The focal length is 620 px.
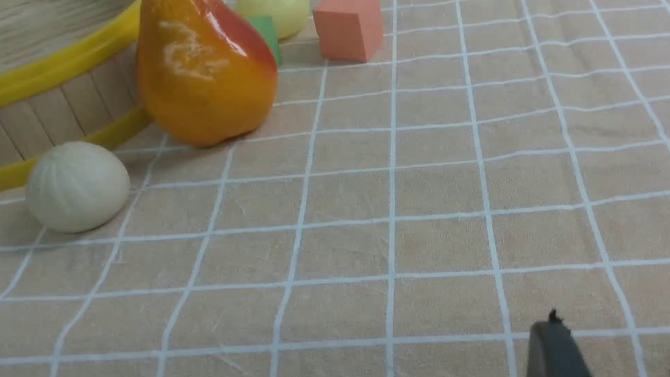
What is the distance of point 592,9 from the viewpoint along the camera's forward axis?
1.464 feet

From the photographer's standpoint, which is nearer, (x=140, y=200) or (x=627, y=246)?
(x=627, y=246)

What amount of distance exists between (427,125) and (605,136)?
3.95 inches

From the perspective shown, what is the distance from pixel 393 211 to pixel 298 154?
80 mm

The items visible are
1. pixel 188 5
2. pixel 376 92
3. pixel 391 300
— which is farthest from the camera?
pixel 376 92

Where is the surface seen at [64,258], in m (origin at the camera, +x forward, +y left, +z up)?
(0.338, 0.141, -0.037)

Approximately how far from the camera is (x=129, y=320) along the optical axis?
0.295 metres

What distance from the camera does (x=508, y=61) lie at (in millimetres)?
412

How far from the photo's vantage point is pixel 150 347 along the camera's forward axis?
28.1cm

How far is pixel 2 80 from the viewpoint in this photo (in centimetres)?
35.9

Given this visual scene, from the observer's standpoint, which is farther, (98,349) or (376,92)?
(376,92)

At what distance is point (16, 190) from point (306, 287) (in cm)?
21.3

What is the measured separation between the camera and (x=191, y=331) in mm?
283

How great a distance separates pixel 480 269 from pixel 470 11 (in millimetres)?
261

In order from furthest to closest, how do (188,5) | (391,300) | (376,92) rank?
(376,92) > (188,5) > (391,300)

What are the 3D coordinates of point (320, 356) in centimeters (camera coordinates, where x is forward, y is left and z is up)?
(26.0, 0.6, -7.1)

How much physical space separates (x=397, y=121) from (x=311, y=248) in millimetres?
112

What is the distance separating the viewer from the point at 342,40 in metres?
0.439

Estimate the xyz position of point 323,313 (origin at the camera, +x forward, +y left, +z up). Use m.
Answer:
(0.278, 0.005, -0.056)

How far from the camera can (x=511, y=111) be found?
36.9 centimetres

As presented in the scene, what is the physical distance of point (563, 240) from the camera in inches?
11.25

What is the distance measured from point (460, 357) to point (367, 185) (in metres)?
0.121
